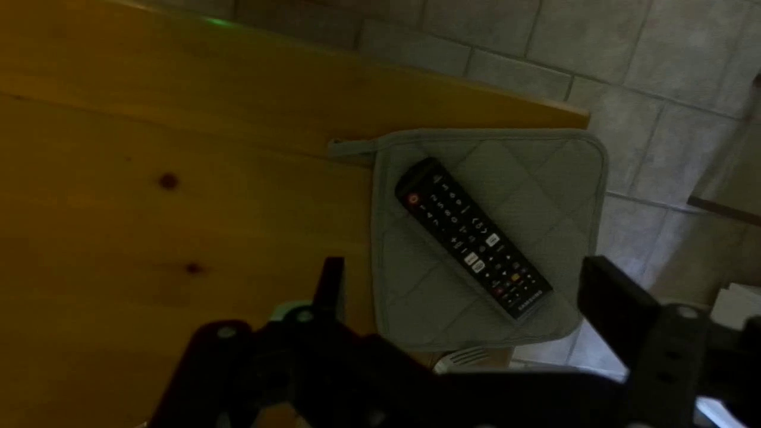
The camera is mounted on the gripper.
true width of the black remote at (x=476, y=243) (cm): 4.6
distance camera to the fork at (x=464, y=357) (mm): 434
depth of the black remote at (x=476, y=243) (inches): 14.6
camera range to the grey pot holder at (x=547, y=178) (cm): 39.2
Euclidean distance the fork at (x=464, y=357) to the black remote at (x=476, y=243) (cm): 13.3
